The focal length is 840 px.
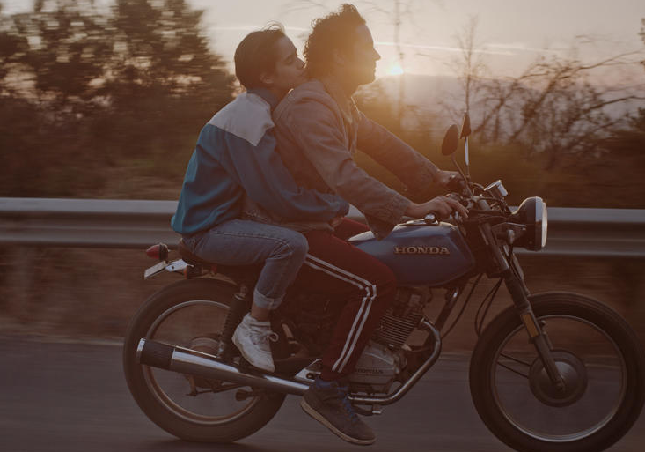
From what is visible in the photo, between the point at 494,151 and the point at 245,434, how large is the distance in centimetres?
317

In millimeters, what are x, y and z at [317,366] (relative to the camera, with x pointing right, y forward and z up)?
(-22, 3440, -571)

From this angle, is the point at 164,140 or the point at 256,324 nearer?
the point at 256,324

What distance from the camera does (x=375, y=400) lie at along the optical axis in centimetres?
338

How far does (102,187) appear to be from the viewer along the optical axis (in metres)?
6.42

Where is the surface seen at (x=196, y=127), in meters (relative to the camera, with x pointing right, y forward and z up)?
(-1.04, 6.94, 0.81)

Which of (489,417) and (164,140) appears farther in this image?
(164,140)

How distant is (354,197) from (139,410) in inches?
62.4

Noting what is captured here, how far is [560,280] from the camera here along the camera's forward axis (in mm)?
5159

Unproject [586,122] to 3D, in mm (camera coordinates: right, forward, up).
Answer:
(1922, 6142, 756)

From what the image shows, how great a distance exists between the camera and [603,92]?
613 cm

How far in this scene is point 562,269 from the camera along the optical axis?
5.17 m

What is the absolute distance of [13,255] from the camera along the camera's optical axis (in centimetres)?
566

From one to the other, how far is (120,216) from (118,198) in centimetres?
129

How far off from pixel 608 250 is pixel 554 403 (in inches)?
59.5

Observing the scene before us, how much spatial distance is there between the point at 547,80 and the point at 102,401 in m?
3.98

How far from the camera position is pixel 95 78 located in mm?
7274

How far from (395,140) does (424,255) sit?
68 centimetres

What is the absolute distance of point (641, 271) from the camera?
506 centimetres

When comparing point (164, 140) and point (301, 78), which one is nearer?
point (301, 78)

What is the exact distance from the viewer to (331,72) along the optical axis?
3308 millimetres
